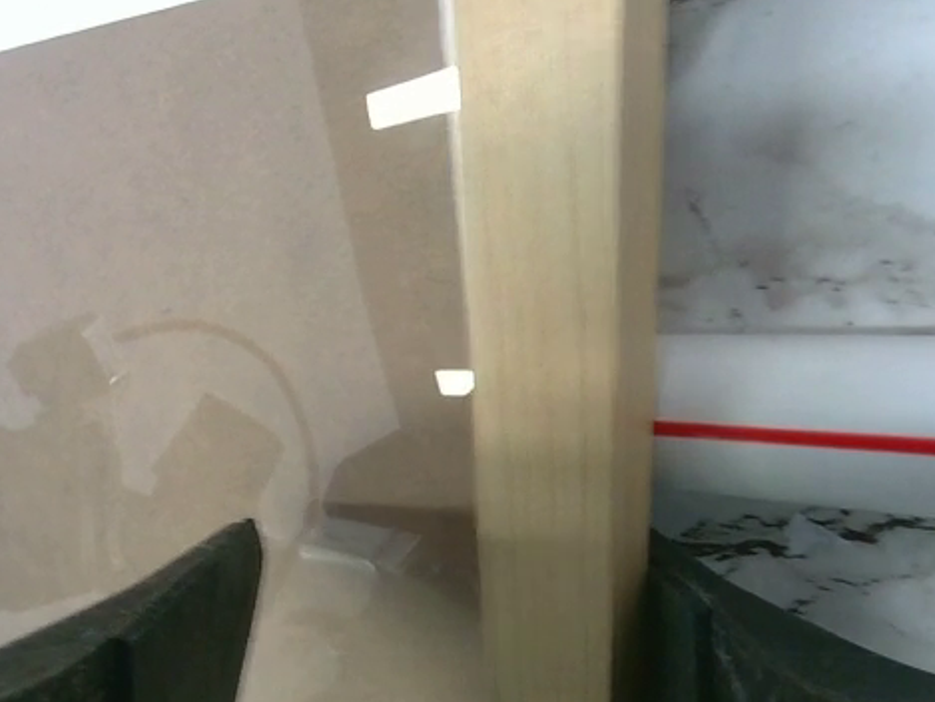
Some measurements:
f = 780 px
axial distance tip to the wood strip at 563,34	2.2cm
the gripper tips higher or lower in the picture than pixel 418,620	higher
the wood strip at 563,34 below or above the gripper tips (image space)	above
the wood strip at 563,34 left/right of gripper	right
